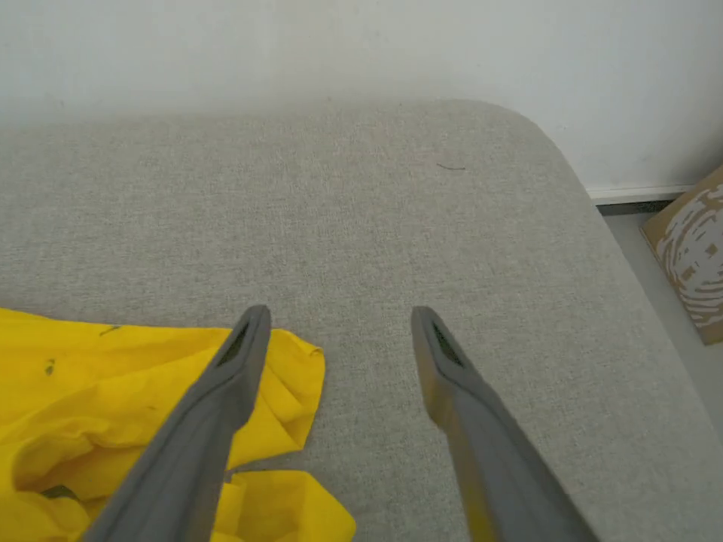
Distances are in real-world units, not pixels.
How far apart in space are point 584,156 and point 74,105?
0.646 m

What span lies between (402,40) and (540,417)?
0.344 metres

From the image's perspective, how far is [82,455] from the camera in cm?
13.6

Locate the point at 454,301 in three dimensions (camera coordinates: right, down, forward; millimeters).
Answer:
(52, 17, 213)

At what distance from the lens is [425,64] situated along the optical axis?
383 mm

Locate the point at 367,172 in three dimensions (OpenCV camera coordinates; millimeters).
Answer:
(3, -68, 255)

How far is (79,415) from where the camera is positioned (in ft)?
0.453

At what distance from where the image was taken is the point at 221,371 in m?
0.082

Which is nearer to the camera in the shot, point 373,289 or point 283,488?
point 283,488

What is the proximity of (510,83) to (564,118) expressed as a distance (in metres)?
0.111

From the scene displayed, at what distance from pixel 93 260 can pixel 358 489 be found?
180 millimetres

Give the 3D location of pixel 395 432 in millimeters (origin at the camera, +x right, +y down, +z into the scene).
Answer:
(15, 75, 173)

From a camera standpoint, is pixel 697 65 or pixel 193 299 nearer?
pixel 193 299

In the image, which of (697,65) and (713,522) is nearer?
(713,522)

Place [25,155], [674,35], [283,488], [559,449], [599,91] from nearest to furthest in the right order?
1. [283,488]
2. [559,449]
3. [25,155]
4. [674,35]
5. [599,91]

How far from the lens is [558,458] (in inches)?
7.17

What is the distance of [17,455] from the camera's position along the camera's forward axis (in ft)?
0.387

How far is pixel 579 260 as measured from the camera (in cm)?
24.8

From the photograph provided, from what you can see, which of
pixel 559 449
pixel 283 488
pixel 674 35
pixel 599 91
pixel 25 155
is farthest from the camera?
pixel 599 91

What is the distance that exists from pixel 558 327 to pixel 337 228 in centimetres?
14.1

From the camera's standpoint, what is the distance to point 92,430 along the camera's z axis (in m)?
0.136

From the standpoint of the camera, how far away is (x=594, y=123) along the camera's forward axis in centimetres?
49.8

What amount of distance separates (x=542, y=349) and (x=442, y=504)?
9.8cm
